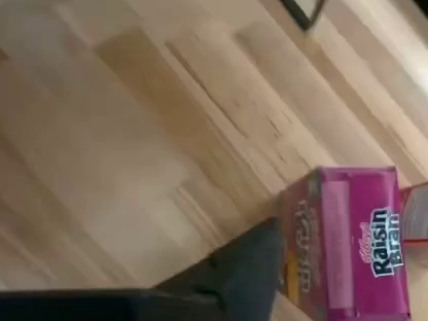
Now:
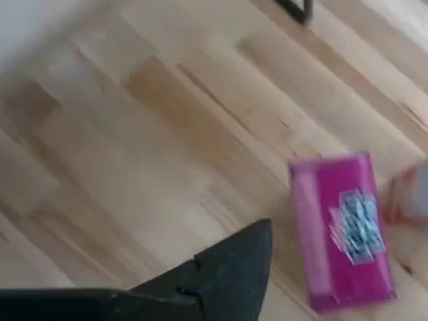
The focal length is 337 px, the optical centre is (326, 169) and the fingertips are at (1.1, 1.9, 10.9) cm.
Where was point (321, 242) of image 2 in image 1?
[346, 252]
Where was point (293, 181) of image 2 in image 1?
[321, 187]
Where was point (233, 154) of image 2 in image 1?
[215, 149]
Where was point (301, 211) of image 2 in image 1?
[328, 218]
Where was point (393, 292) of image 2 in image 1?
[408, 312]
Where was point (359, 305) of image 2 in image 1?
out of view
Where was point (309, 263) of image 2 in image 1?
[330, 274]
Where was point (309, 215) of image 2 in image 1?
[336, 222]
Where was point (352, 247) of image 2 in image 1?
[376, 261]
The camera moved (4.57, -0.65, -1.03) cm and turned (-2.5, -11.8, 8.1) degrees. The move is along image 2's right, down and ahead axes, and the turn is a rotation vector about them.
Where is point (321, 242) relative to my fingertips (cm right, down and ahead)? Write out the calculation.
In image 1: (346, 252)
Lens distortion: small
Without the rotation = (346, 252) rotated by (2.5, 11.8, -8.1) degrees = (428, 231)
Parallax in x = 428 - 321 = 107 px
Pixels from centre = 428 - 326 = 102 px
Depth = (focal length · move right - pixels from centre · move ahead) / parallax = (337 · 4.57 - 102 · (-1.03)) / 107 = (1540.09 - (-105.06)) / 107 = 1645.15 / 107 = 15.4 cm
Right of the camera = (x - centre x) · depth / focal length = (321 - 326) · 15.4 / 337 = -0.2 cm
Down from the camera = (y - centre y) · depth / focal length = (242 - 169) · 15.4 / 337 = 3.3 cm
From the fingertips = (right, down, depth) - fingertips = (-0.2, 3.3, 15.4) - (1.1, 1.9, 10.9) = (-1.3, 1.4, 4.5) cm
Would the fingertips close on that exact spot? no
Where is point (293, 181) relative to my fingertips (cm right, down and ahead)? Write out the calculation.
In image 1: (321, 187)
Lens distortion: small
Without the rotation = (321, 187) rotated by (2.5, 11.8, -8.1) degrees = (393, 168)
Parallax in x = 393 - 293 = 100 px
Pixels from centre = 393 - 326 = 67 px
Depth = (focal length · move right - pixels from centre · move ahead) / parallax = (337 · 4.57 - 67 · (-1.03)) / 100 = (1540.09 - (-69.01)) / 100 = 1609.1 / 100 = 16.1 cm
Right of the camera = (x - centre x) · depth / focal length = (293 - 326) · 16.1 / 337 = -1.6 cm
Down from the camera = (y - centre y) · depth / focal length = (181 - 169) · 16.1 / 337 = 0.6 cm
From the fingertips = (right, down, depth) - fingertips = (-1.6, 0.6, 16.1) - (1.1, 1.9, 10.9) = (-2.7, -1.3, 5.2) cm
Would the fingertips close on that exact spot? no
